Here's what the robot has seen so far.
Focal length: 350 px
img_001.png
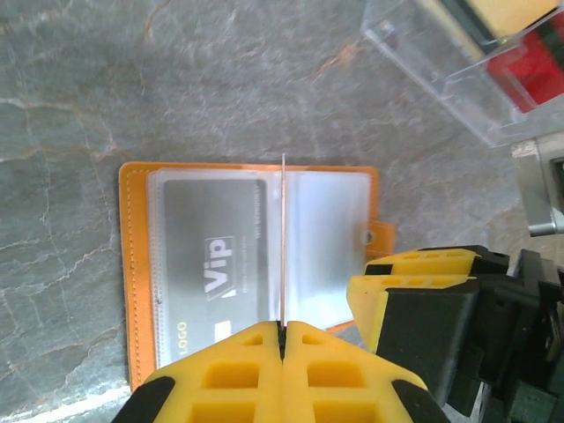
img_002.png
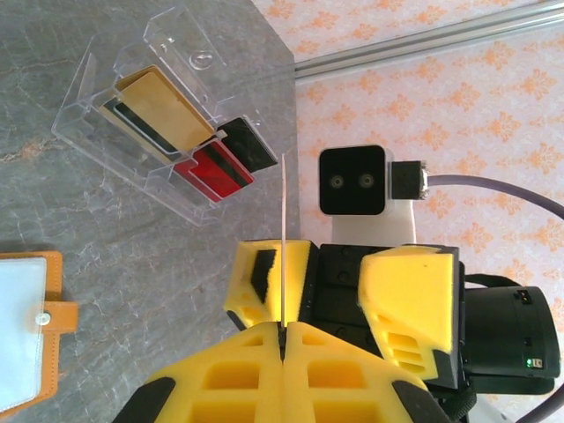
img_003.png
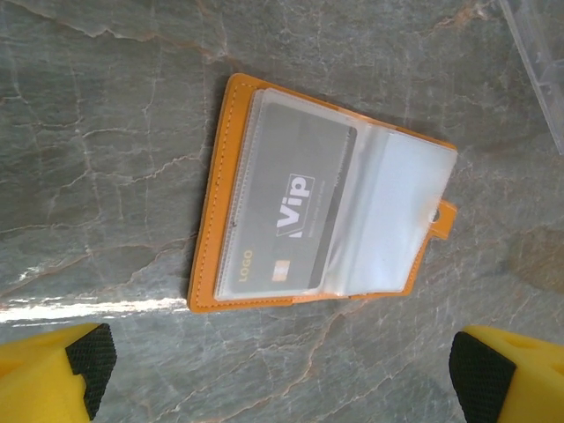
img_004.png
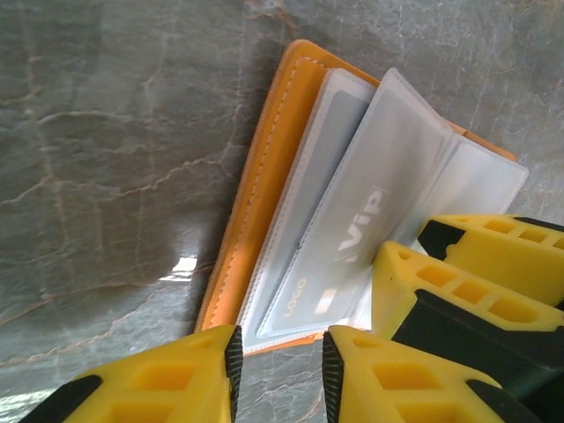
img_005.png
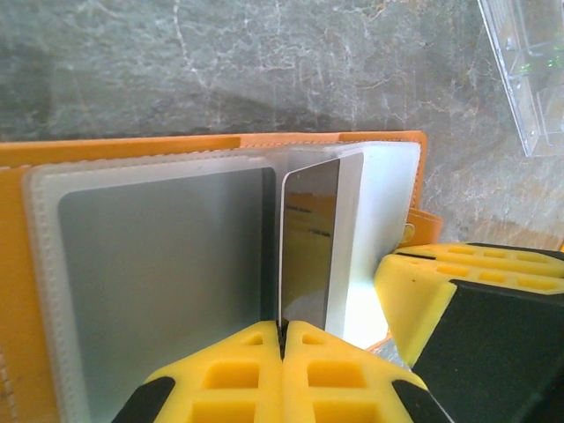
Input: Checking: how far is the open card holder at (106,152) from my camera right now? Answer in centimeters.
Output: 7.4
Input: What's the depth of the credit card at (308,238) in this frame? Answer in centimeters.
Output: 11.5
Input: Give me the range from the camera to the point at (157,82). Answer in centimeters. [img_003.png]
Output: 12.8
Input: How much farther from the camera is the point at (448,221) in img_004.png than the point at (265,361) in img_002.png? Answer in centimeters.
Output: 7.8
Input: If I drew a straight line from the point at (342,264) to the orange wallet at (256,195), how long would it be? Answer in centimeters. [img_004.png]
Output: 4.9
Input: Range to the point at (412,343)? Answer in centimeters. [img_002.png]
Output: 12.3
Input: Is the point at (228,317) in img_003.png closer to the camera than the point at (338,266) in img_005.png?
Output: no
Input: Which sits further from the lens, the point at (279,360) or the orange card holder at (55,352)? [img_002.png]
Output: orange card holder at (55,352)
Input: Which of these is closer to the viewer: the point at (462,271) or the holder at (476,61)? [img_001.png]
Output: point at (462,271)
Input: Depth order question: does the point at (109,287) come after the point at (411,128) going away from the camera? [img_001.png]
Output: no
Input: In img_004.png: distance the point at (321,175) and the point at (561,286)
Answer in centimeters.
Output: 9.5
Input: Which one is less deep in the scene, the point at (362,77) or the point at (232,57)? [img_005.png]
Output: point at (232,57)
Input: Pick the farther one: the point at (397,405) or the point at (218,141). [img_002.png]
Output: point at (218,141)
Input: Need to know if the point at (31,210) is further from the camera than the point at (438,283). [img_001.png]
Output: no
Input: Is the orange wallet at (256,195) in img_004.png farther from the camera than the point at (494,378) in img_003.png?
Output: yes
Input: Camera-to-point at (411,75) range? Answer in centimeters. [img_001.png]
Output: 26.1
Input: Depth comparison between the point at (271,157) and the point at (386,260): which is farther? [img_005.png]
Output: point at (386,260)
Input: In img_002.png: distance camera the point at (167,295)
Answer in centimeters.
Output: 36.9
